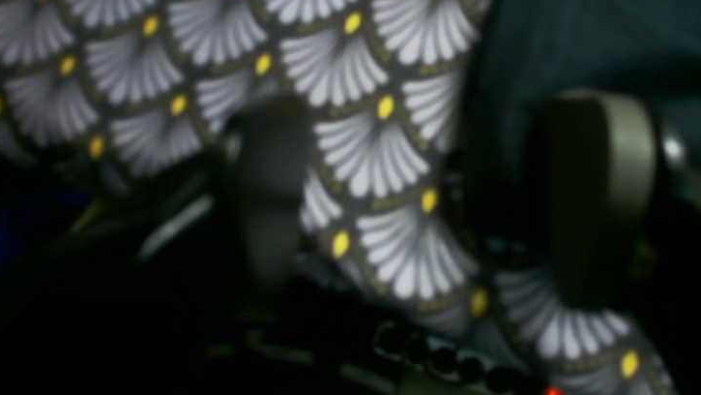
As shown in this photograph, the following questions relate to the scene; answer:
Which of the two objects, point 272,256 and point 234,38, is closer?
point 272,256

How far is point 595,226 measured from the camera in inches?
3.26

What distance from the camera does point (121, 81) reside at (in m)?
0.16

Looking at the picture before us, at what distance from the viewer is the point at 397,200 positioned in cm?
14.0

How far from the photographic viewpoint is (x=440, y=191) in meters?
0.14

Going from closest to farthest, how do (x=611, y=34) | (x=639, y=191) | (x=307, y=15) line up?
1. (x=639, y=191)
2. (x=611, y=34)
3. (x=307, y=15)

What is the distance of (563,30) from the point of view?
0.13m

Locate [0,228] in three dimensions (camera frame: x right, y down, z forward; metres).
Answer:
(-0.141, 0.012, 0.239)

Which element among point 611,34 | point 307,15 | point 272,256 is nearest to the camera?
point 272,256

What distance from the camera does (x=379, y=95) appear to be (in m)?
0.14

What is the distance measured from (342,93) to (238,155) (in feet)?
0.21

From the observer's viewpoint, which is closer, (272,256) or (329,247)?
(272,256)

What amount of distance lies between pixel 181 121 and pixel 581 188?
0.11 metres

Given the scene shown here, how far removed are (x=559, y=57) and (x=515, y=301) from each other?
6.5cm

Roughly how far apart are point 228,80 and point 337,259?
0.200 feet

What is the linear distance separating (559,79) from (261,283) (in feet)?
0.29

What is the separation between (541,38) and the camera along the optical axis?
13.1 cm

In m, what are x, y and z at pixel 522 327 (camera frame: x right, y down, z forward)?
(0.044, 0.033, 0.130)

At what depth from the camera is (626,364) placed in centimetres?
12.2

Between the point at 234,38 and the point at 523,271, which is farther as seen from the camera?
the point at 234,38

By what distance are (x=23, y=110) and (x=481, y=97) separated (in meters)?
0.14

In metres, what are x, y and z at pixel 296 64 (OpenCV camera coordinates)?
(-0.015, -0.038, 0.152)

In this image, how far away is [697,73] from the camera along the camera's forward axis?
124 mm
